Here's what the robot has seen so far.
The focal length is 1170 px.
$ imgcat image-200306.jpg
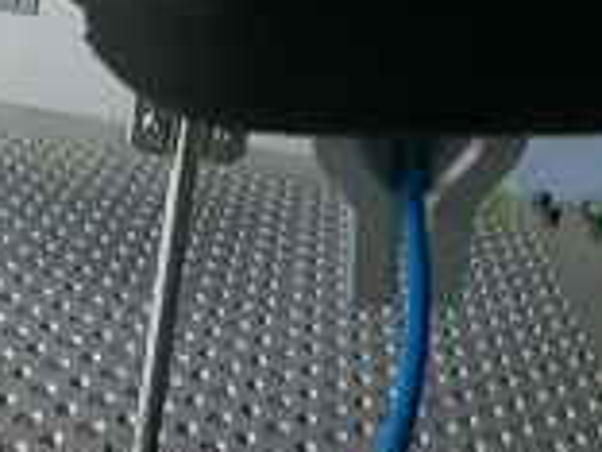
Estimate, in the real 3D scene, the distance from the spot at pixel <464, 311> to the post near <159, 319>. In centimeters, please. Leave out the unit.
22.7
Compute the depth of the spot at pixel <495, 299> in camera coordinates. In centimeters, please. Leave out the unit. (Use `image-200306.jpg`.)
55.4
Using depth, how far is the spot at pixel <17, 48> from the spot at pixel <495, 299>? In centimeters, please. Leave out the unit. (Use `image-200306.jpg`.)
73.5
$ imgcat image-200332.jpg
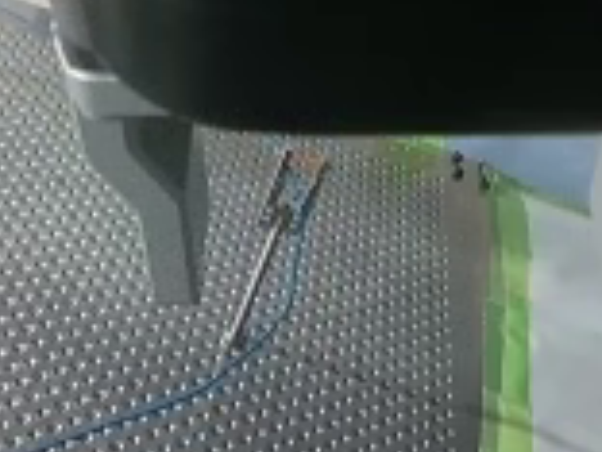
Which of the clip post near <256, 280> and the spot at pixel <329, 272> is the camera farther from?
spot at pixel <329, 272>
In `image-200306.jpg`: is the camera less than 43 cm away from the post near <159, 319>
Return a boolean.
True
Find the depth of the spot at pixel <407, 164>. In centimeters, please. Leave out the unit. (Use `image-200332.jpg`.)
115.9
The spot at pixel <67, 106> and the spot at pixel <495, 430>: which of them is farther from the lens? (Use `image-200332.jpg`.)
spot at pixel <67, 106>
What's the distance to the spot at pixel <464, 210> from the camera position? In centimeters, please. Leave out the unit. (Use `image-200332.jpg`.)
112.8
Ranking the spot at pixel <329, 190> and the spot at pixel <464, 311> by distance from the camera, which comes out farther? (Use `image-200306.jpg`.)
spot at pixel <329, 190>
